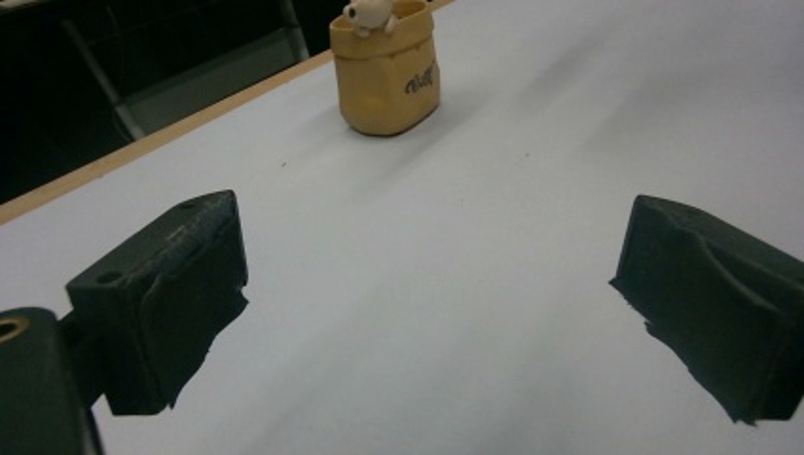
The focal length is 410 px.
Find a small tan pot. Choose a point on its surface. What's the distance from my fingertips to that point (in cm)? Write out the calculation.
Where the fingertips would meet: at (438, 234), depth ~ 11.2 cm
Small tan pot: at (385, 65), depth ~ 28.3 cm
Ahead = object depth - fingertip depth = 28.3 - 11.2 = 17.1 cm
Right of the fingertips ~ -2.1 cm
Down from the fingertips ~ -11.4 cm
Straight-line distance = sqrt(ahead**2 + right**2 + down**2) = sqrt(17.1**2 + (-2.1)**2 + (-11.4)**2) = 20.7 cm
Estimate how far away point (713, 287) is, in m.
0.070
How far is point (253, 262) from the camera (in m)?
0.235
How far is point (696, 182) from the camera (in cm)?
22.3
